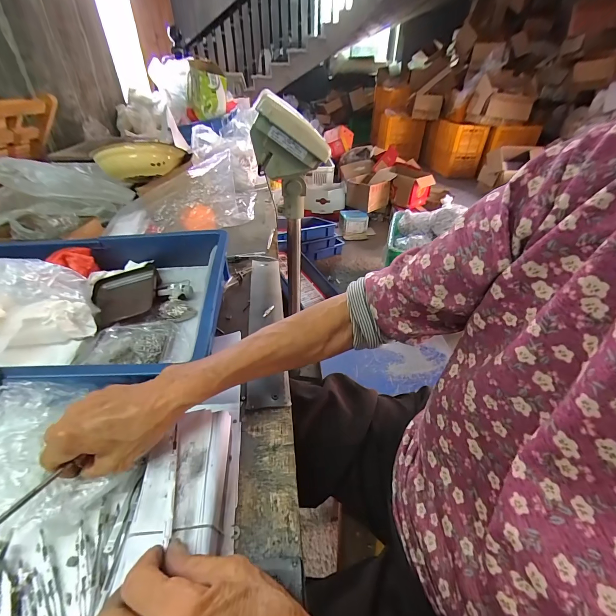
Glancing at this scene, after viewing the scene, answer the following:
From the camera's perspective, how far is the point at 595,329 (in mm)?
171

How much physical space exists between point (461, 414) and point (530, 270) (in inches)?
4.89

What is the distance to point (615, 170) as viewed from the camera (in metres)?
0.169

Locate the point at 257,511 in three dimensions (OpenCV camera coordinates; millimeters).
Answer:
(-44, 181, 274)

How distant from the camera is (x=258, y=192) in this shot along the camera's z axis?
101.8cm

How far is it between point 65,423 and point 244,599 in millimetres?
178

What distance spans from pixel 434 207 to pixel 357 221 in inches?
23.88

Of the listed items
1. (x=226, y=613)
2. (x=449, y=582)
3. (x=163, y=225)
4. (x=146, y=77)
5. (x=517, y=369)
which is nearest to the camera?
(x=226, y=613)

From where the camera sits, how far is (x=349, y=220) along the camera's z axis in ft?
7.860

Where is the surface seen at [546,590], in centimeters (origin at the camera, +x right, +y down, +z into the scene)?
(12.5, 14.7, 16.1)

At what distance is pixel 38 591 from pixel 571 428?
37.1 cm

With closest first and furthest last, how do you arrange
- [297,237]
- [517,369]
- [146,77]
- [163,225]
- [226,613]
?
1. [226,613]
2. [517,369]
3. [163,225]
4. [297,237]
5. [146,77]

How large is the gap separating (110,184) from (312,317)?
698 mm

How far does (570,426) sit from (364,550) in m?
0.383

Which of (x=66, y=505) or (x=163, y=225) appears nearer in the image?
(x=66, y=505)

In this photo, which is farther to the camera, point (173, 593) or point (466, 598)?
point (466, 598)

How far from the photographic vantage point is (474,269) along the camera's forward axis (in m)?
0.238

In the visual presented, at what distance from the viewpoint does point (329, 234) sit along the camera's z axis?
201.8cm

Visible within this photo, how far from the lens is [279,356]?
30.3 centimetres

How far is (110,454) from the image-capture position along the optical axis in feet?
0.783

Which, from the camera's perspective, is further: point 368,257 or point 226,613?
point 368,257

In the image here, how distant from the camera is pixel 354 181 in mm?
2388

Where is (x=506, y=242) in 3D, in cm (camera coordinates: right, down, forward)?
(13.9, -4.6, 21.6)
